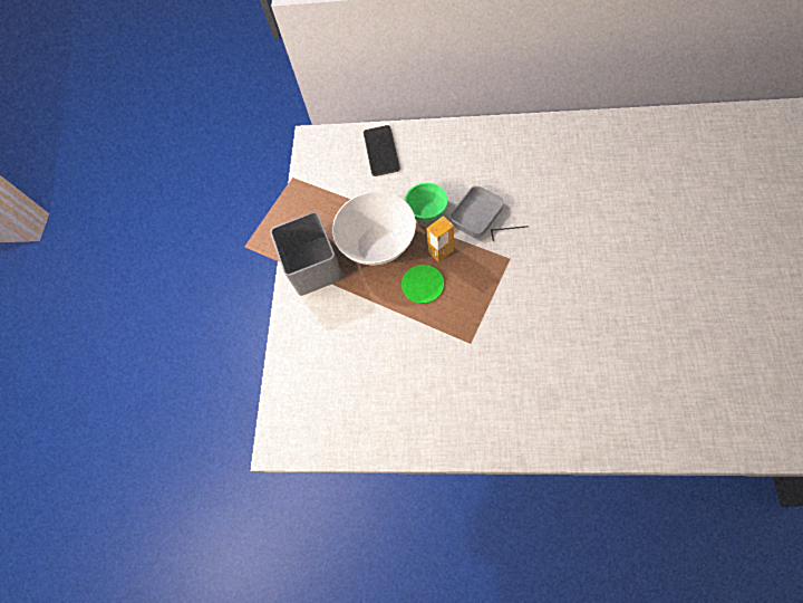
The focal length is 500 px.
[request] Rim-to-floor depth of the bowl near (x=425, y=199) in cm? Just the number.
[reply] 3
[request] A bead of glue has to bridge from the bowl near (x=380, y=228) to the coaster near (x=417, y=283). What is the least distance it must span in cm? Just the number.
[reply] 4
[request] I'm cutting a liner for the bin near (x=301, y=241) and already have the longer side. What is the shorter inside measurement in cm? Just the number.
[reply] 10
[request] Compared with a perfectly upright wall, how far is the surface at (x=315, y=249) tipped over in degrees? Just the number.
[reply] 90
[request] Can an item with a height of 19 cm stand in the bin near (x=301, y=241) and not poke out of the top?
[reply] no
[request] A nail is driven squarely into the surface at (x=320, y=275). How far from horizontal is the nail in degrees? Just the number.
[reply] 0
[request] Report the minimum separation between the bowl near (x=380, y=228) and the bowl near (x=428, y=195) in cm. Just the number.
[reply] 2
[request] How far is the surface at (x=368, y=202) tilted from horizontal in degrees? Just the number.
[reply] 66
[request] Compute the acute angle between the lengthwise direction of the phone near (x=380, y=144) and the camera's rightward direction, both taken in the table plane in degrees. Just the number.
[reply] 79
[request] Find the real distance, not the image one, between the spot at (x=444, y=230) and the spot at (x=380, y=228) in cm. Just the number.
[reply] 18
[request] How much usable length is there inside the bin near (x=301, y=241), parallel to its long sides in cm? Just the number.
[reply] 12
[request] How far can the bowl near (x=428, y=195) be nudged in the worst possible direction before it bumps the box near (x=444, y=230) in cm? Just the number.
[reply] 4
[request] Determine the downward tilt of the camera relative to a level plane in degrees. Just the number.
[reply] 65
